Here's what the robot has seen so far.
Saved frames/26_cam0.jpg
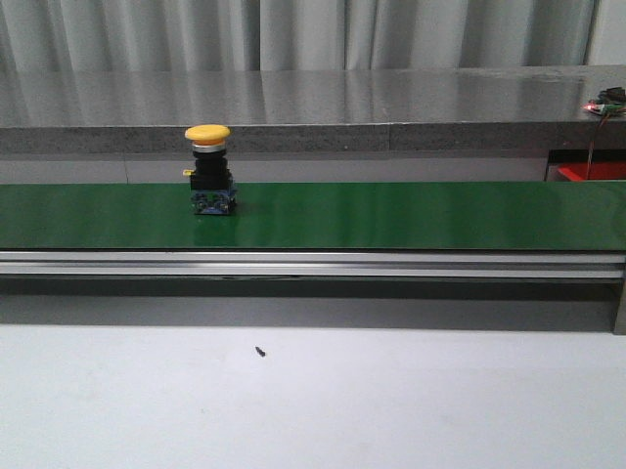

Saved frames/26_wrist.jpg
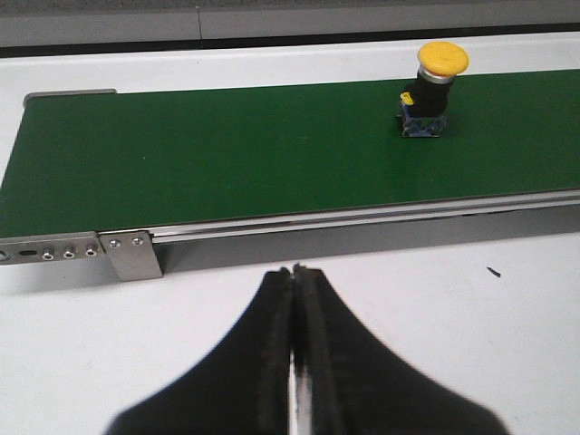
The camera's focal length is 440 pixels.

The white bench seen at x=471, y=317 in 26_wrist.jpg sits 36.9 cm from the camera.
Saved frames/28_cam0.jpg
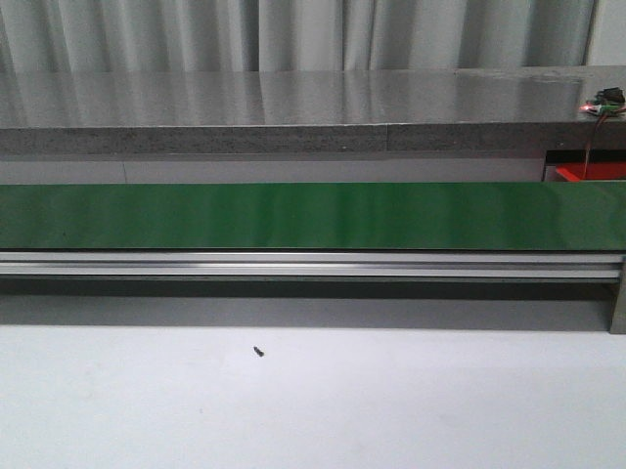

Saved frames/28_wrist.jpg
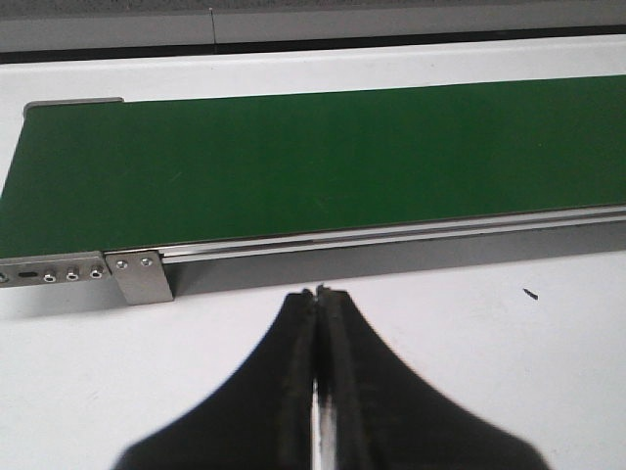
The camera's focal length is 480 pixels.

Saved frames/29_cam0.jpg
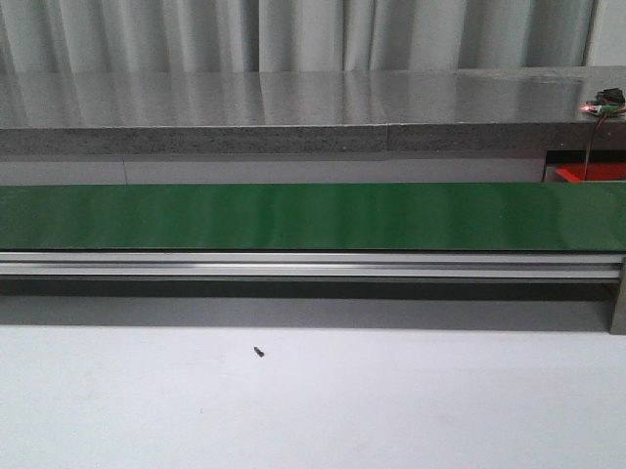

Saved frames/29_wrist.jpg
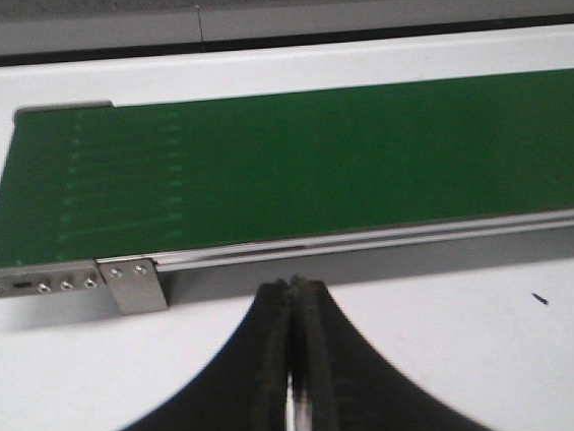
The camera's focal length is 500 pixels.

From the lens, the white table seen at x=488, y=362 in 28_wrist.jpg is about 36.1 cm away.
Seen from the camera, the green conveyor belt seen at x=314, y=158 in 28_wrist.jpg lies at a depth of 38.1 cm.
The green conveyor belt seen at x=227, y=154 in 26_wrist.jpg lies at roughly 36.9 cm from the camera.
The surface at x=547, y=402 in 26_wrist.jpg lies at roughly 33.0 cm from the camera.
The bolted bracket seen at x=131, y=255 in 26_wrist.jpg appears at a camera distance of 33.8 cm.
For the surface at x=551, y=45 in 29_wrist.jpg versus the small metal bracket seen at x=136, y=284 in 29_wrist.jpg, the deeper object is the surface at x=551, y=45 in 29_wrist.jpg.
